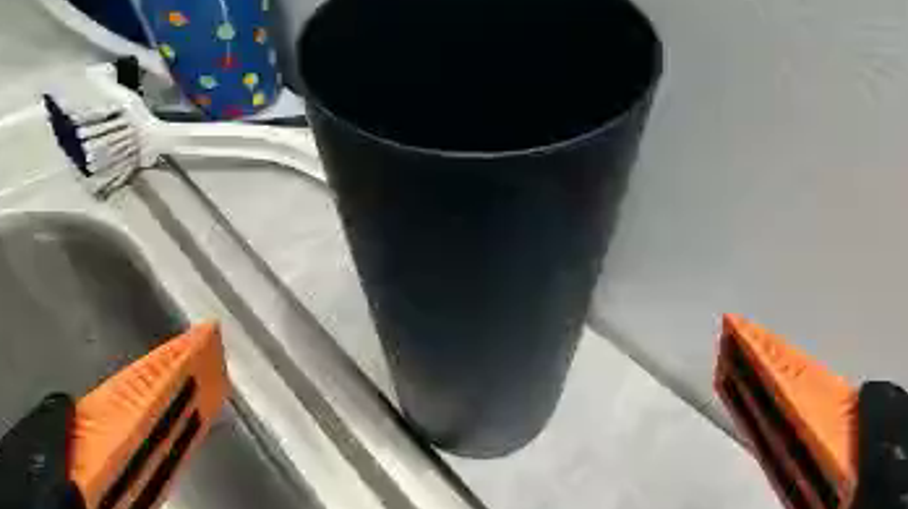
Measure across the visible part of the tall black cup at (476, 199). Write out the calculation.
Actual span ~ 7.5 cm
Opposite edges: (322, 152), (606, 240)
Apparent span = sqrt((606 - 322)**2 + (240 - 152)**2) = 297 px
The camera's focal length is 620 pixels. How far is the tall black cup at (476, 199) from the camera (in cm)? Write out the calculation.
Depth = focal length * actual span / apparent span = 620 * 7.5 / 297 = 15.7 cm
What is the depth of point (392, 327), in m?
0.192
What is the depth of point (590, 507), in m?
0.232
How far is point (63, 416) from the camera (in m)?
0.123
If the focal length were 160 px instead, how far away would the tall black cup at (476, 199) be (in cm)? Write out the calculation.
Depth = focal length * actual span / apparent span = 160 * 7.5 / 297 = 4.0 cm
